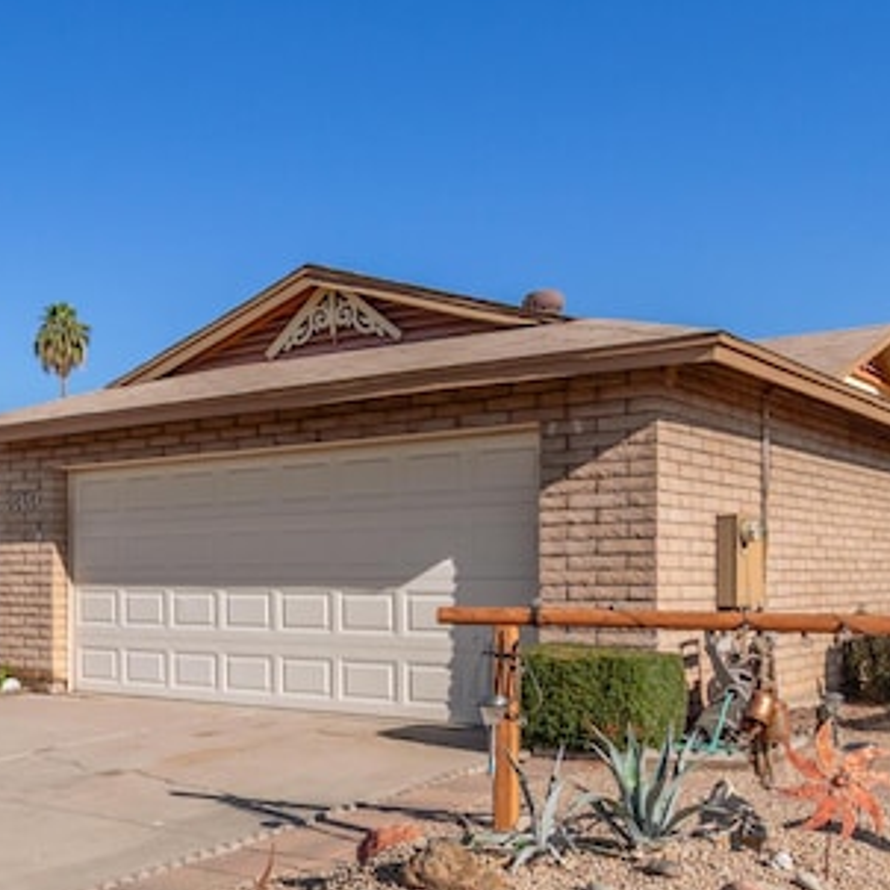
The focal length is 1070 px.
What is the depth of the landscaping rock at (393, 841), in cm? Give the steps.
Endpoints: (355, 856), (421, 827)
Physical size: about 29.7 cm
Size in pixels = sqrt((421 - 355)^2 + (856 - 827)^2) = 72 px
Depth = focal length * physical size / size in pixels = 1070 * 29.7 / 72 = 441.4 cm
